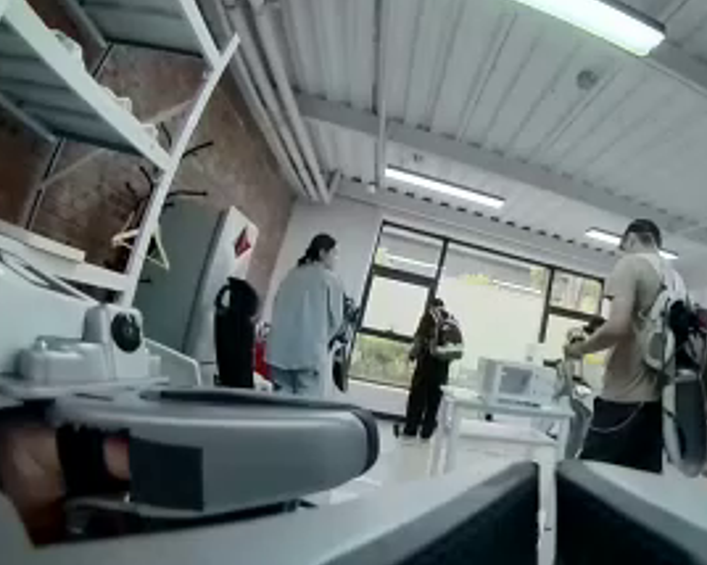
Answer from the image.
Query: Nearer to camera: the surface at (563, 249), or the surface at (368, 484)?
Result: surface at (368, 484)
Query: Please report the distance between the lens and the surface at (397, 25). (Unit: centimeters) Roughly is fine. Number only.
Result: 242
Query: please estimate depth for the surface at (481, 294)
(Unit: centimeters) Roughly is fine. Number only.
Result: 502
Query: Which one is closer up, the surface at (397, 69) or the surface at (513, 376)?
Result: surface at (513, 376)
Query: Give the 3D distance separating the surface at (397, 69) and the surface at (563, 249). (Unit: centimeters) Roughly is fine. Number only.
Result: 332
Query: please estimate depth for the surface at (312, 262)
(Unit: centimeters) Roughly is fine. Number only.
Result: 286
